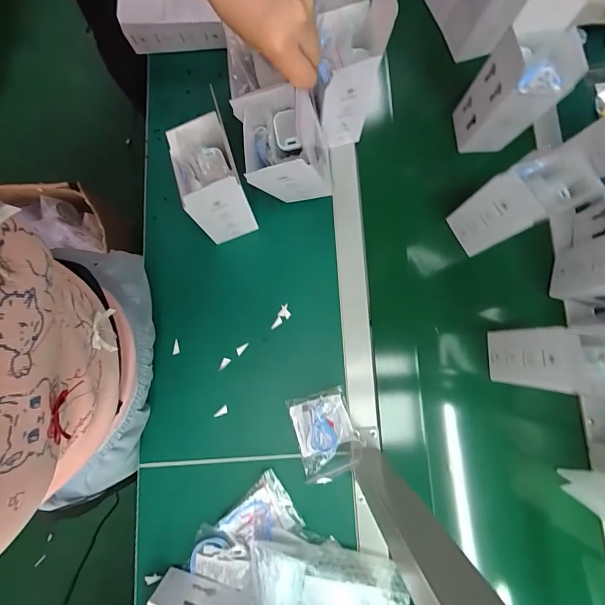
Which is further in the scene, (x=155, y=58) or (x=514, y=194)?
(x=155, y=58)

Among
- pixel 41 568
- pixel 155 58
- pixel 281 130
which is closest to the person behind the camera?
pixel 281 130

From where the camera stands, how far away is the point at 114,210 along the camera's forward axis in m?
1.08

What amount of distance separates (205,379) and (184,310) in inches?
4.33

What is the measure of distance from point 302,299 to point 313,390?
0.13 metres

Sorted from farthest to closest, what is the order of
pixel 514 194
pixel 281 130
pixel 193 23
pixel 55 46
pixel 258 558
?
pixel 55 46
pixel 193 23
pixel 258 558
pixel 514 194
pixel 281 130

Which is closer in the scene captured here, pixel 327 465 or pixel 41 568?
pixel 327 465

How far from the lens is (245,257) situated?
58.4 cm

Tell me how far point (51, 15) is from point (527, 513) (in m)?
2.32

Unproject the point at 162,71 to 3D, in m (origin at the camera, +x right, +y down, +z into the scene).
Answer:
(-0.239, -0.397, 0.616)

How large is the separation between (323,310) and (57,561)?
49.04 inches

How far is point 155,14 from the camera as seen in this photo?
0.54 meters

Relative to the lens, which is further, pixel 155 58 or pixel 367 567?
pixel 155 58

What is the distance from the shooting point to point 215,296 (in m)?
0.58

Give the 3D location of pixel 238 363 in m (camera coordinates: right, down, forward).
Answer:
(-0.095, 0.086, 0.566)

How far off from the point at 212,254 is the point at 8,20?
1771 mm

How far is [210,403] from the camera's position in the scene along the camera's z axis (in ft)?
1.83

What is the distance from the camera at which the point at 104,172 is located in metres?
1.11

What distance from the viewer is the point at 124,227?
108.8cm

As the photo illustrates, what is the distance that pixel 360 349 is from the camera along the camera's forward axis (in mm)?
551

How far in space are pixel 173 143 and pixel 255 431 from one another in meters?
0.40

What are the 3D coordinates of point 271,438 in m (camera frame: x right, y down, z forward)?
(-0.044, 0.189, 0.556)

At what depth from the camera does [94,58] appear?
1.65 m
